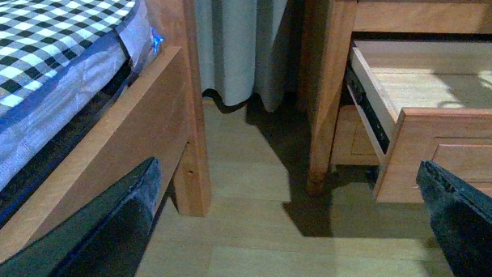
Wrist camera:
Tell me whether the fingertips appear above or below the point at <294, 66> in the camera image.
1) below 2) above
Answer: 1)
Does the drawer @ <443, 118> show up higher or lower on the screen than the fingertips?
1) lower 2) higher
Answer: 2)
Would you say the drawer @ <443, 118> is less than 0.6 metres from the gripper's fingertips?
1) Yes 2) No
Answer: 1)
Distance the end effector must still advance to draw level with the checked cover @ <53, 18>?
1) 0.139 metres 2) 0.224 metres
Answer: 2)
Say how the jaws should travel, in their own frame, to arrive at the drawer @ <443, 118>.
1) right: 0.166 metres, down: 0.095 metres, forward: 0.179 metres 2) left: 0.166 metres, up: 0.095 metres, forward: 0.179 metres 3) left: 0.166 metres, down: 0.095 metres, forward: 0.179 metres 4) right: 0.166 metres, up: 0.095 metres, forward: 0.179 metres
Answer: 1)
